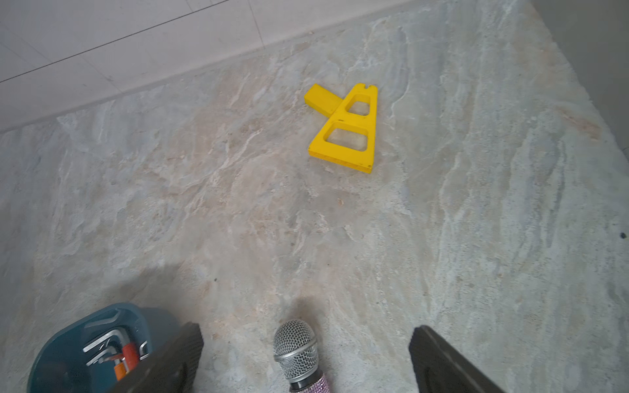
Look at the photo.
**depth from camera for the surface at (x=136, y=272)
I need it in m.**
0.347

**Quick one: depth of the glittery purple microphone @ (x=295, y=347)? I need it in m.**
0.229

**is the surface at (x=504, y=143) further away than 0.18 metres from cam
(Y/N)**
Y.

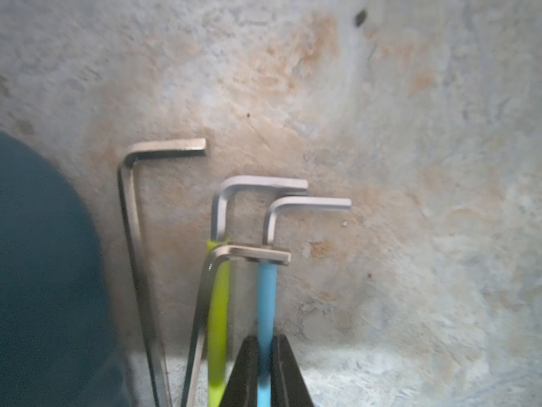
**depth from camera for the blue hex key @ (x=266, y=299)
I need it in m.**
0.083

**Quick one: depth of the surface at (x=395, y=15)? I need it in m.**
0.069

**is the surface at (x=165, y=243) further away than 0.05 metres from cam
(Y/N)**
Y.

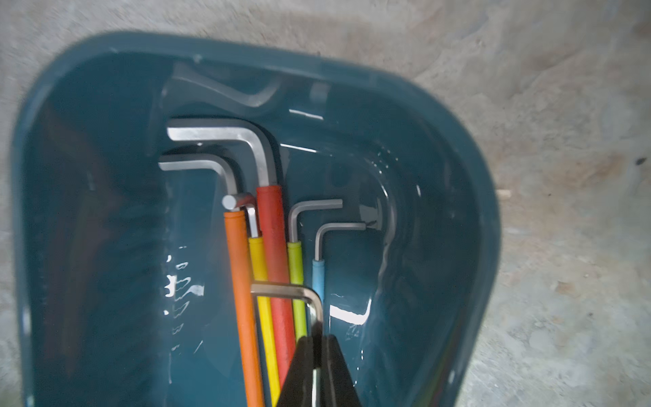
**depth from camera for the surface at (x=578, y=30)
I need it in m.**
0.110

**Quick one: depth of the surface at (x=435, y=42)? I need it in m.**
0.117

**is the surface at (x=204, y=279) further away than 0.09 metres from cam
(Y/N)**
Y.

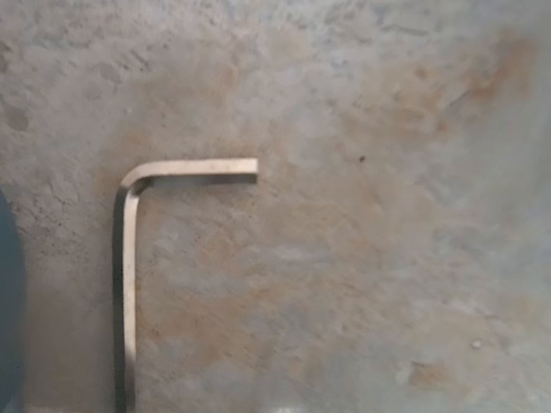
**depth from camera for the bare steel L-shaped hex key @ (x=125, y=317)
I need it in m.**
0.095

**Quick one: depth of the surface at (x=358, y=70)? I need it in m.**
0.094

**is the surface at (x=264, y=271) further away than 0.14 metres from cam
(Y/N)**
N.

